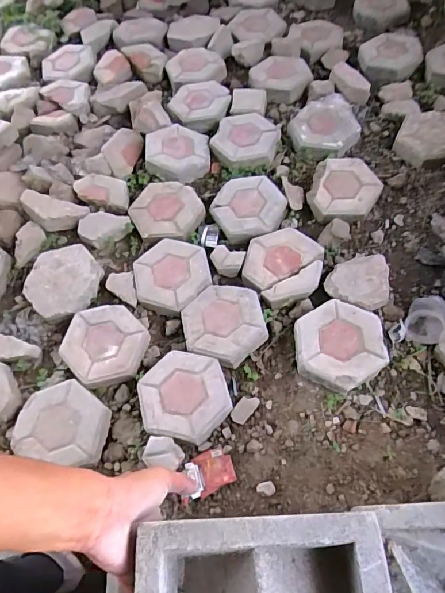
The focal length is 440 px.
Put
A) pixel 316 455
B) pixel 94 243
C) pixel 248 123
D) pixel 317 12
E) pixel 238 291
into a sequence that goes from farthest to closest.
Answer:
pixel 317 12 > pixel 248 123 > pixel 94 243 > pixel 238 291 > pixel 316 455

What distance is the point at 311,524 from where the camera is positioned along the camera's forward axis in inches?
14.34

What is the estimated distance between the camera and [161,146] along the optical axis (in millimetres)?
1371

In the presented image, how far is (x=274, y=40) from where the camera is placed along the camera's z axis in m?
1.706

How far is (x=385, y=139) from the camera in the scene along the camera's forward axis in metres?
1.409

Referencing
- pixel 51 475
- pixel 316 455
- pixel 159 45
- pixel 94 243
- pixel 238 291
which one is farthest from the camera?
pixel 159 45

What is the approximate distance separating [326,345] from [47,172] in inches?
38.79

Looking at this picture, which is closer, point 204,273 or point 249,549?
point 249,549

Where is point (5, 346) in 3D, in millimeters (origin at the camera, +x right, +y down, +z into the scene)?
(-545, 125, 1110)

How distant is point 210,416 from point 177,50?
4.711 feet

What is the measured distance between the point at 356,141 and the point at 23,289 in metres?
1.081

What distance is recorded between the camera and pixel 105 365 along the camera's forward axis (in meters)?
1.066

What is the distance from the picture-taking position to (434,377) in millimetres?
1031

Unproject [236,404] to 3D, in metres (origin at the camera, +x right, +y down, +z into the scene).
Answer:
(0.032, 0.253, 1.033)

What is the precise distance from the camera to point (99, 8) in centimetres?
195.7

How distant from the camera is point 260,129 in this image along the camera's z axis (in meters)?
1.444

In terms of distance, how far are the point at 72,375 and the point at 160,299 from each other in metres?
0.288

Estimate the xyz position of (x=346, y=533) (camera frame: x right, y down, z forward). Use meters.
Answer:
(0.100, 0.192, 0.358)

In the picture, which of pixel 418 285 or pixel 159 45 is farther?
pixel 159 45

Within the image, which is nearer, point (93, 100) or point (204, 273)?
point (204, 273)

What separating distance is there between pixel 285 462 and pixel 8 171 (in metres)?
1.170

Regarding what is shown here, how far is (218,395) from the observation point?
100.4cm

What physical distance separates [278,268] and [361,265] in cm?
21.1
